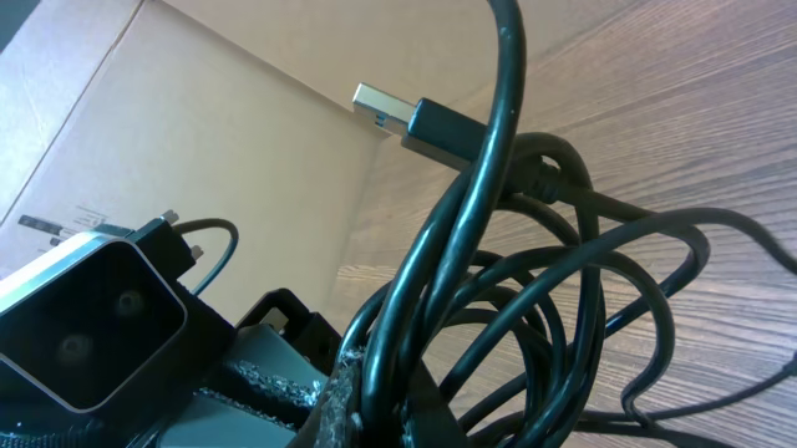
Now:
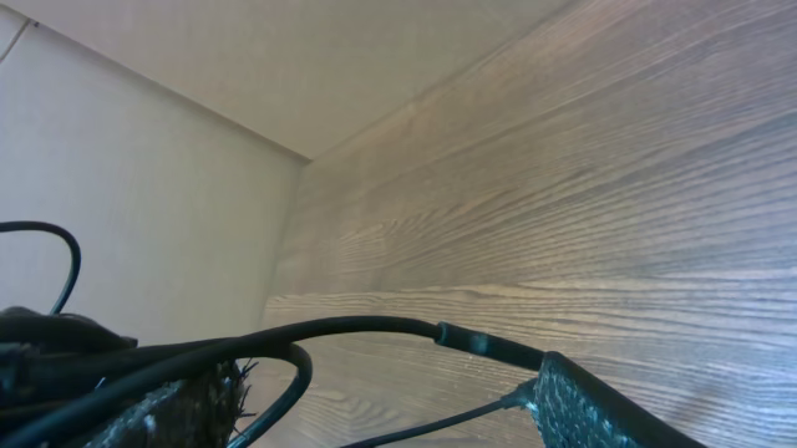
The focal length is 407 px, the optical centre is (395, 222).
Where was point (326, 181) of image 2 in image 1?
[404, 155]
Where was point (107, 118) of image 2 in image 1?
[206, 87]
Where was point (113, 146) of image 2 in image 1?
[210, 113]
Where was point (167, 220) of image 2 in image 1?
[254, 185]
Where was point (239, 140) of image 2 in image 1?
[322, 111]
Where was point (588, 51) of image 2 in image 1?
[720, 23]
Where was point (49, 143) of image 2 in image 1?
[158, 109]
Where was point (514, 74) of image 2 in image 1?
[623, 49]
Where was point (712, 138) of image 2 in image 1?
out of view
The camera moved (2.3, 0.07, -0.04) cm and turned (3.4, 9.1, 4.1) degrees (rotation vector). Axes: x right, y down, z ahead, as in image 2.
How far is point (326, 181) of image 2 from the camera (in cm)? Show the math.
In image 1: (404, 155)
Lens distortion: small
With the camera's turn undone = (404, 155) rotated by (-3.4, -9.1, -4.1) degrees = (335, 181)
Disparity in x = 335 - 326 = 9 px, too small to triangulate
Depth ~ 98.4 cm
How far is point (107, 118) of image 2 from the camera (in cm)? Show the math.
In image 1: (206, 87)
Lens distortion: small
With the camera's turn undone = (206, 87) rotated by (-3.4, -9.1, -4.1) degrees = (115, 119)
Disparity in x = 115 - 107 = 8 px, too small to triangulate
Depth ~ 91.0 cm
